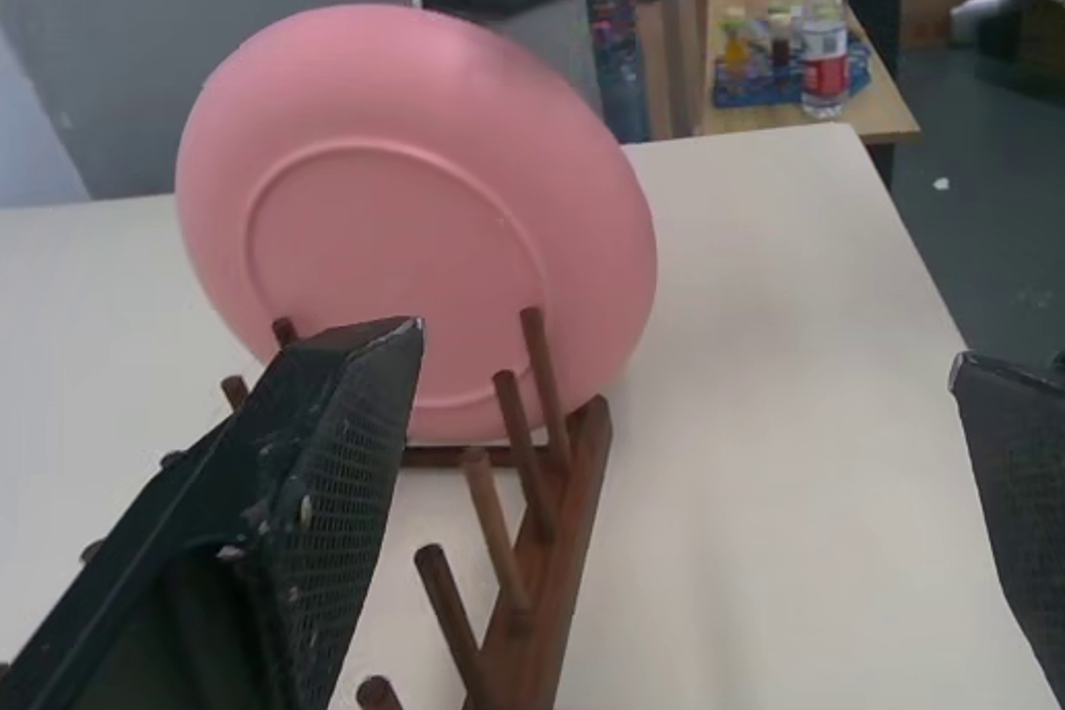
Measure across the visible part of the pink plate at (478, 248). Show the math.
Actual span ≈ 16.9 cm
Endpoints: (196, 101), (640, 332)
Apparent span = √((640 - 196)² + (332 - 101)²) = 500 px
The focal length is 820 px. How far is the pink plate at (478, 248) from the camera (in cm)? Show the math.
Distance = focal length · actual span / apparent span = 820 · 16.9 / 500 = 27.7 cm
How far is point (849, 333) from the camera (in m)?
0.41
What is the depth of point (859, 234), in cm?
48.6
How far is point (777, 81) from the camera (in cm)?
110.8
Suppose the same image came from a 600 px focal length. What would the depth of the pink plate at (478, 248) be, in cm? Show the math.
Distance = focal length · actual span / apparent span = 600 · 16.9 / 500 = 20.3 cm
